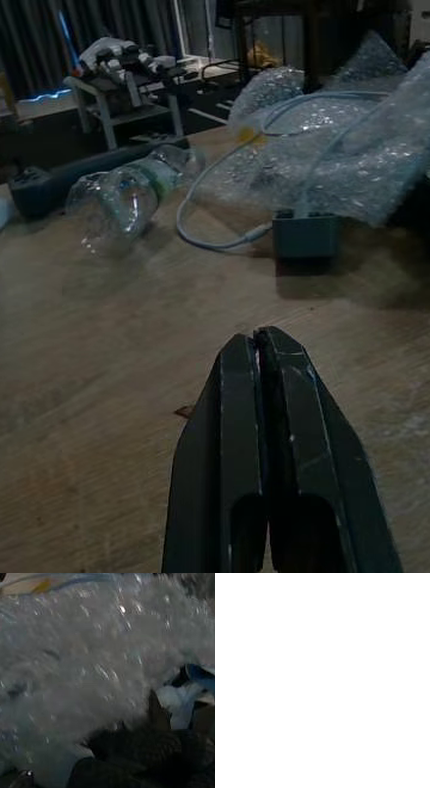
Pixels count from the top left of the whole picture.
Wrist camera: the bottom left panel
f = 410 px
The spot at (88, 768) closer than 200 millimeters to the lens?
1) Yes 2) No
1)
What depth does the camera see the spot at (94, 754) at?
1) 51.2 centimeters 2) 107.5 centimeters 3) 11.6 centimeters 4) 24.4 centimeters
3)
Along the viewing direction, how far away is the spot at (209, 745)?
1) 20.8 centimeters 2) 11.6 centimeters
2)
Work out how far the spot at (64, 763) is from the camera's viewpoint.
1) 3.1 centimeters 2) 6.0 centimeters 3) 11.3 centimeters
3)
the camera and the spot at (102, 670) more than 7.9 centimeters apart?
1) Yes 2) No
1)
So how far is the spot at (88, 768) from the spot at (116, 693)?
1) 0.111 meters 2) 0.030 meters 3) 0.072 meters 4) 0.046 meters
2)
